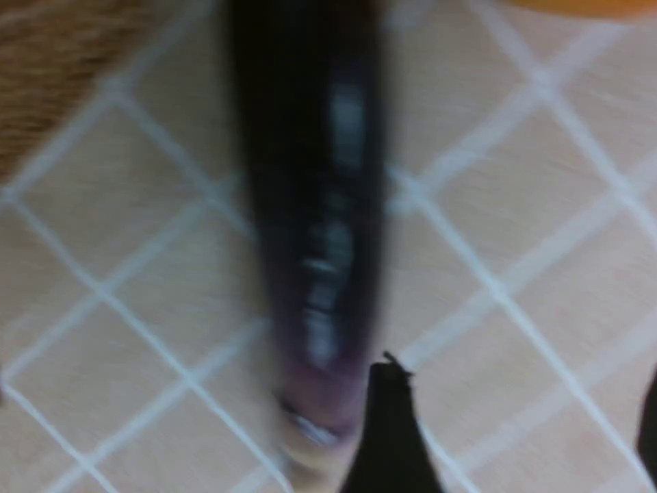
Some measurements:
Point [417, 68] is at a depth of 18.4 centimetres.
Point [204, 250] lies at a distance from point [46, 224] of about 5.0 centimetres.
The distance from the camera to point [613, 64] is 18.6 centimetres.
In the real scene, point [613, 64] and point [417, 68] are separated by 5.6 centimetres, point to point.
